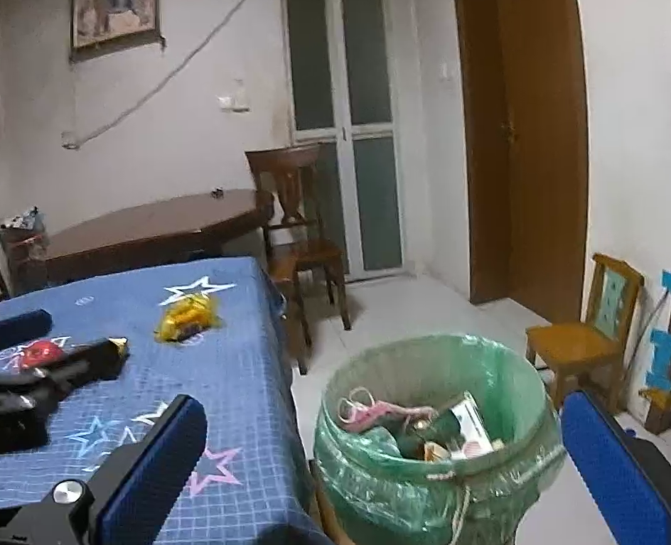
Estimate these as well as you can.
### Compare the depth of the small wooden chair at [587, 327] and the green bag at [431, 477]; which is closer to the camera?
The green bag.

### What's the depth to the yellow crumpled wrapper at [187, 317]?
Around 60.5 centimetres.

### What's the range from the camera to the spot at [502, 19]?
Around 181.6 centimetres.

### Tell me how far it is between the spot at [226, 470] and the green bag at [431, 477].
Around 17.1 centimetres.

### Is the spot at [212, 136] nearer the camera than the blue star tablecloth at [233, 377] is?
No.

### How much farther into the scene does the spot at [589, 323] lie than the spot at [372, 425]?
Around 86.7 centimetres.

